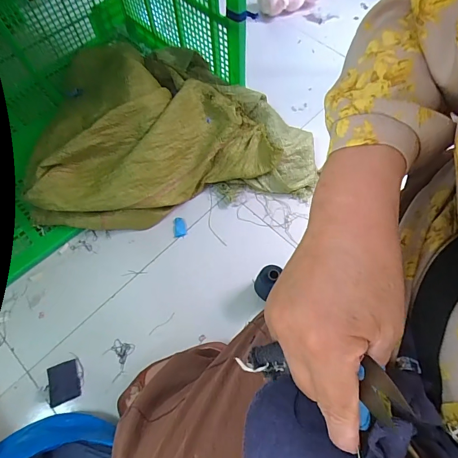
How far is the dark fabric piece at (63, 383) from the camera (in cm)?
72.2
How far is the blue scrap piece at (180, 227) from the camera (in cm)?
86.2
